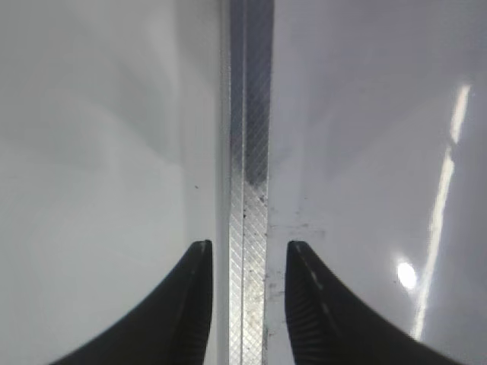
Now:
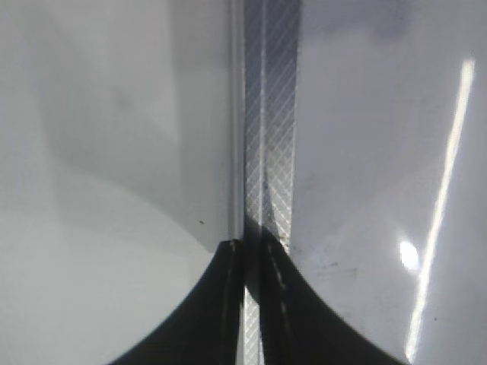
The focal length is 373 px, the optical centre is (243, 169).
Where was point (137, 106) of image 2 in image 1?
[149, 95]
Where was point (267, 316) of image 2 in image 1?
on the gripper
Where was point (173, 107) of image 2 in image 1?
[178, 96]
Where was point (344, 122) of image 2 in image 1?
[317, 113]
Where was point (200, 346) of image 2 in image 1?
on the gripper
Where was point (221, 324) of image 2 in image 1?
on the gripper
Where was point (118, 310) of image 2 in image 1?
[125, 270]
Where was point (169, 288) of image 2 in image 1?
[169, 253]
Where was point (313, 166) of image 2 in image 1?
[292, 150]
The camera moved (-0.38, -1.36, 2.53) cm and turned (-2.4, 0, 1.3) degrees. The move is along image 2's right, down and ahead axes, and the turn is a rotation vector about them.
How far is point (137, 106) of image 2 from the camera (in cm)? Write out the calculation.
Same point in image 1: (149, 95)
Lens distortion: small
With the camera's turn undone = (149, 95) rotated by (2.4, 0, -1.3) degrees = (146, 81)
Shift in y = 81 - 106 = -25 px
Pixels from centre = 81 - 169 = -88 px
Depth = (focal length * move down - pixels from centre * move ahead) / shift = (373 * (-1.36) - (-88) * 2.53) / (-25) = (-507.28 - (-222.64)) / (-25) = -284.64 / (-25) = 11.4 cm
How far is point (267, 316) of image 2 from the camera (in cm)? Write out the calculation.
Same point in image 1: it moves with the camera, so can't triangulate
Depth by eye ≈ 9.3 cm
